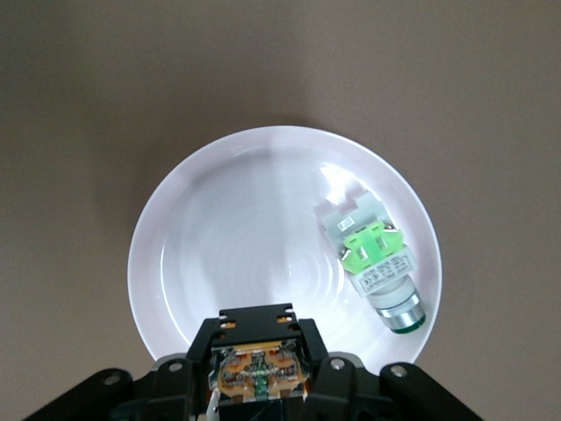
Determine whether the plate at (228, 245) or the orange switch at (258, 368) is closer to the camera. The orange switch.
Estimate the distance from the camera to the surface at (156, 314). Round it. About 21 centimeters.
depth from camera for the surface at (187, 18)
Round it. About 20 centimeters.
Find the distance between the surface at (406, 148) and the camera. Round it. About 21 centimeters.
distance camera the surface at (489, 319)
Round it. About 22 centimeters.
